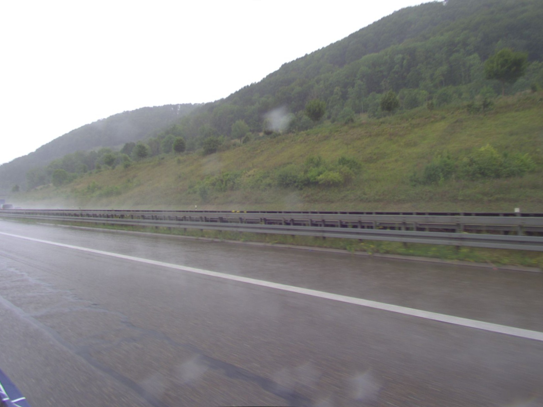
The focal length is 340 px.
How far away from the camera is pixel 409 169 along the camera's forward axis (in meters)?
38.7

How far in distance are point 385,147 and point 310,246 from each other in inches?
1563

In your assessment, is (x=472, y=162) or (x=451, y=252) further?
(x=472, y=162)

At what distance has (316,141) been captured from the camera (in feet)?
203

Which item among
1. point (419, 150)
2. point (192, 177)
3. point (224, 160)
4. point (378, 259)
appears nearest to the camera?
point (378, 259)

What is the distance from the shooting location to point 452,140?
4200 centimetres

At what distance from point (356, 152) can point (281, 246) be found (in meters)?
40.6

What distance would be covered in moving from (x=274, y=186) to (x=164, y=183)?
39.7 metres

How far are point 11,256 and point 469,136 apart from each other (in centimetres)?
4551

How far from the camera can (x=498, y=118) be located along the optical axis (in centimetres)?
4340

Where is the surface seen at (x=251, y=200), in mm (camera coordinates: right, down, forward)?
(-2683, -436, 45127)

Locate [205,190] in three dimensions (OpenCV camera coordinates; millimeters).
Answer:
(-10133, -1968, 51220)

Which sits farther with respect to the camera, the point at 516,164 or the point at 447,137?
the point at 447,137

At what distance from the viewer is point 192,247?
15.7 meters

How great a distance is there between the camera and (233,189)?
51.7 m

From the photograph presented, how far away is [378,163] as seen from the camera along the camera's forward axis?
43.3 metres

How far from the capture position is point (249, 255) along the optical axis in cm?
1327

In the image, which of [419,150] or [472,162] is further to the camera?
[419,150]

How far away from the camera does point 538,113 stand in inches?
1606

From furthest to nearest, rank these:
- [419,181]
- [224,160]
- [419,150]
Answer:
[224,160]
[419,150]
[419,181]

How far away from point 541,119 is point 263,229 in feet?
136

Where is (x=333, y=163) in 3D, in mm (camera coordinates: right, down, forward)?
(8665, -5440, 48269)

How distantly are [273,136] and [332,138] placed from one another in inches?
807
